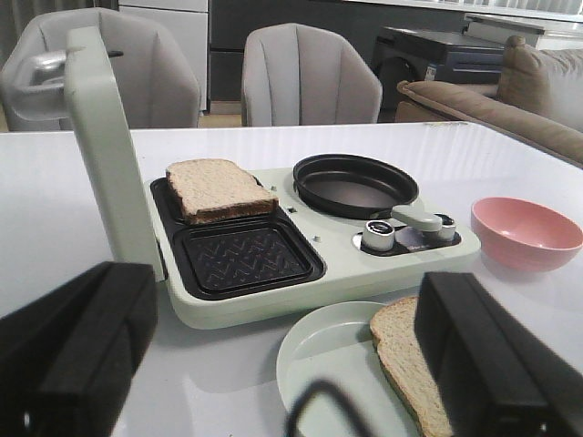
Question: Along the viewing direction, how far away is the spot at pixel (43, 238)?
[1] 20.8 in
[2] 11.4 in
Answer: 1

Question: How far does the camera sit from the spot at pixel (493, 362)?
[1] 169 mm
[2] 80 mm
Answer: 2

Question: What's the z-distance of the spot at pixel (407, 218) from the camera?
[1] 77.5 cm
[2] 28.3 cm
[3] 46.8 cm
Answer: 3

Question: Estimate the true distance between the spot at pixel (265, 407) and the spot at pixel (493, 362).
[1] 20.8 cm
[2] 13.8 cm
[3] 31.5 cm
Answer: 3

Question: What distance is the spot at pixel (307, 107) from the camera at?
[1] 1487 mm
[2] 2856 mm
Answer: 1

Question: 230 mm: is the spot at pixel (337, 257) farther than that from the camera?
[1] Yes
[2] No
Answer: 1

